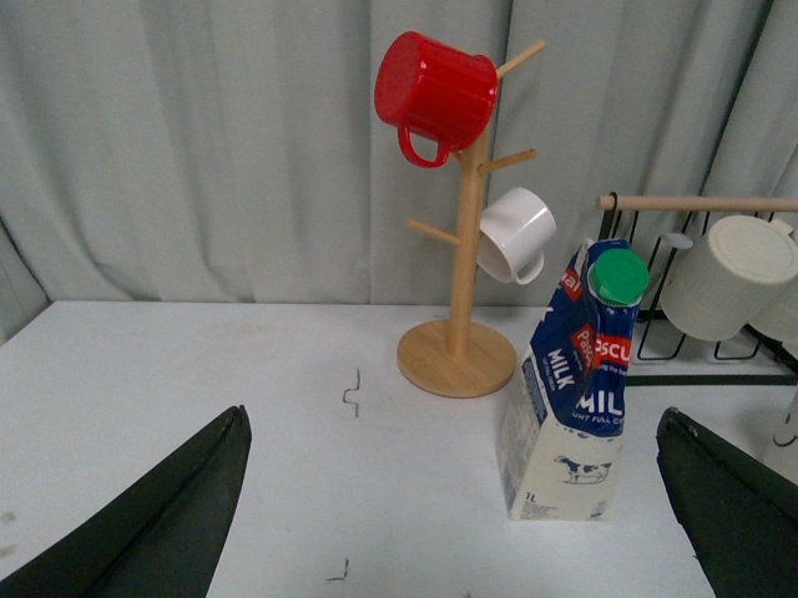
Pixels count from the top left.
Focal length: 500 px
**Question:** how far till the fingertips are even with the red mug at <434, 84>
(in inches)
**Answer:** Around 11.5 inches to go.

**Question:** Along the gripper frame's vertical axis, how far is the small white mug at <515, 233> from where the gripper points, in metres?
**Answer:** It's 0.101 metres down.

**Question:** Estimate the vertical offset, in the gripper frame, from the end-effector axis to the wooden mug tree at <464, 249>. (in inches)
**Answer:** It's 4.4 inches down.

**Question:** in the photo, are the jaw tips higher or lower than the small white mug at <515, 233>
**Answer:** In the photo, the jaw tips appear lower than the small white mug at <515, 233>.

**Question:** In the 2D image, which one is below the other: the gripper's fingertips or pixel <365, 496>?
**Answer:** Pixel <365, 496> appears below the gripper's fingertips in the 2D image.

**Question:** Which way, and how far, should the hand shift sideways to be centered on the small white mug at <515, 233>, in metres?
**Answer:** About 0.099 metres to the right, I think.

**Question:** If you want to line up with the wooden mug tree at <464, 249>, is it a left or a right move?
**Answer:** Right for the wooden mug tree at <464, 249>.

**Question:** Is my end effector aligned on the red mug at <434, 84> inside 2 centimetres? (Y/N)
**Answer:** N

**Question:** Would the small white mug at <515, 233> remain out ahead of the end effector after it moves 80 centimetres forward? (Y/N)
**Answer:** N

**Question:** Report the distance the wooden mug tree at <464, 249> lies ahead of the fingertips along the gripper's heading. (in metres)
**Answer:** That'd be 0.341 metres.

